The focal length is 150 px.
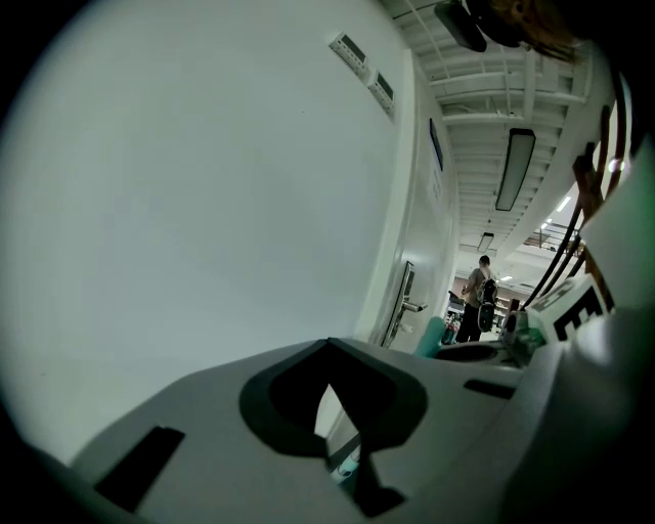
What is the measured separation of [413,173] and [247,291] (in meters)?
0.408

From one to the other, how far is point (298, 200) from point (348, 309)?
20.2cm

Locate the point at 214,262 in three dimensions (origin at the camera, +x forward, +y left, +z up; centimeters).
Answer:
(11.8, 9.9, -0.1)

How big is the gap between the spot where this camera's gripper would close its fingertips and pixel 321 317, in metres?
0.121

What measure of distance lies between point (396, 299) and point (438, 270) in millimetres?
803

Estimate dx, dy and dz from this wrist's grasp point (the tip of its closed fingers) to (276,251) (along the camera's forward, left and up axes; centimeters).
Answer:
(4.9, 6.2, 6.5)

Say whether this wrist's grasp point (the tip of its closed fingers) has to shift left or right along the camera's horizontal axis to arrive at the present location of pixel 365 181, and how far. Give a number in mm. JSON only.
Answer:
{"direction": "right", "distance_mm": 57}

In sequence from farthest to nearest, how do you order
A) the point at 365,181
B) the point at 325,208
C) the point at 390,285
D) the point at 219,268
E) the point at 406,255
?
the point at 406,255
the point at 390,285
the point at 365,181
the point at 325,208
the point at 219,268

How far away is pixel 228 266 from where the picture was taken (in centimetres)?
12.7

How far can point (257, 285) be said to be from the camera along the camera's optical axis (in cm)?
14.9

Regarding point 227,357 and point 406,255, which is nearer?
point 227,357

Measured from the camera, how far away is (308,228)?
182mm

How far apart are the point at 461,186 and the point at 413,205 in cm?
232.3

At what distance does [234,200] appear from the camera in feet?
0.394

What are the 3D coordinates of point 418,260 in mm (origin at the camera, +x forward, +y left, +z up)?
(515, -329, 5)

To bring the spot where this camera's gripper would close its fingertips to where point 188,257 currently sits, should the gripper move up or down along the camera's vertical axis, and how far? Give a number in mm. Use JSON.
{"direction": "up", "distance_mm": 57}

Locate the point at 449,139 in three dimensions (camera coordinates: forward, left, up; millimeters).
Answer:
(1070, -1238, 1242)

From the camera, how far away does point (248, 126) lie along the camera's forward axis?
0.356 ft

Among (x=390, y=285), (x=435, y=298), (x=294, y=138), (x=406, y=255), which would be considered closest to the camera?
(x=294, y=138)

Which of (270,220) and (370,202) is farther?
(370,202)

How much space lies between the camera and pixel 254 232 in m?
0.138

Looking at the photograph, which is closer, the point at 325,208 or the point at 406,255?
the point at 325,208

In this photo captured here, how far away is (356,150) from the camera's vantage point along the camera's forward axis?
0.697 feet

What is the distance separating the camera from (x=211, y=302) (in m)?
0.119

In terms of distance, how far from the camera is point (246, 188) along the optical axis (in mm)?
124

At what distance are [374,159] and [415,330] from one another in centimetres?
84.5

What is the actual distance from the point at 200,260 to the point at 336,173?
0.190 meters
